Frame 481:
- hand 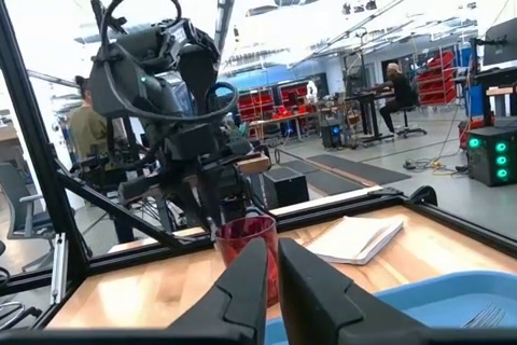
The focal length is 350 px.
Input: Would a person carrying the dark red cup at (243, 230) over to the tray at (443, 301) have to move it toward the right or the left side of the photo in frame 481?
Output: Right
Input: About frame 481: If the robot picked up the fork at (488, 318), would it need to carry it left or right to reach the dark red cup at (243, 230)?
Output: Left
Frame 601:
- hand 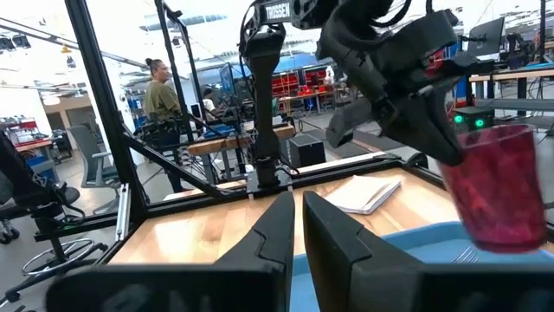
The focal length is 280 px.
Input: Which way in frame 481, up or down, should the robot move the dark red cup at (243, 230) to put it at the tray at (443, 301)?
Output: Down
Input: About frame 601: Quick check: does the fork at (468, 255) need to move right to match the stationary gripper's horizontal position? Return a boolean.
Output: False
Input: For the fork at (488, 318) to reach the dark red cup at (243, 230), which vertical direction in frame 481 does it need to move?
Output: Up
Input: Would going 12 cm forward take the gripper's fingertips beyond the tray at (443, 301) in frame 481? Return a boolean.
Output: False
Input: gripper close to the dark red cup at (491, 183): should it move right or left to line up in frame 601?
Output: Right
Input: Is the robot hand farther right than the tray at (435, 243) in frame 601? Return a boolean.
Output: False
